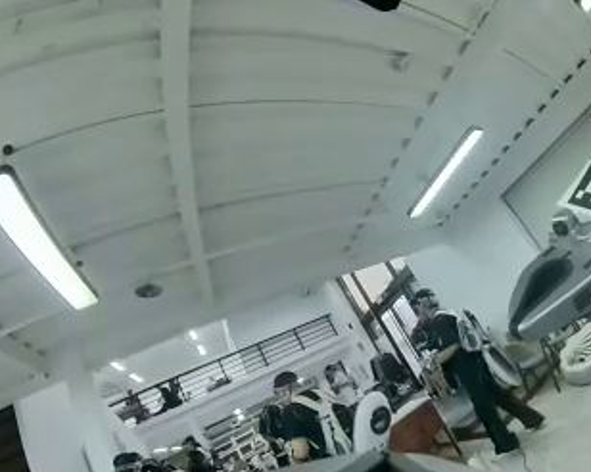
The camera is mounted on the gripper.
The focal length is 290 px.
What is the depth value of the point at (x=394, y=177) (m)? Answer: About 2.80 m.
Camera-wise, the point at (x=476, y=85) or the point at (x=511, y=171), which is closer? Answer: The point at (x=476, y=85).
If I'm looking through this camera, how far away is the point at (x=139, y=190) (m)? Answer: About 1.84 m.
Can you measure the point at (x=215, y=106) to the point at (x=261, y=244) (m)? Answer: About 1.27 m.
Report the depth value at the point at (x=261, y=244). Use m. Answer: About 2.63 m.
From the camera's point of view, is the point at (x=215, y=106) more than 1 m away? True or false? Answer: True.
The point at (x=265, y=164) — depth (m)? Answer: About 2.11 m.
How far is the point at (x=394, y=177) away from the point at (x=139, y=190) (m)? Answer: About 2.15 m.
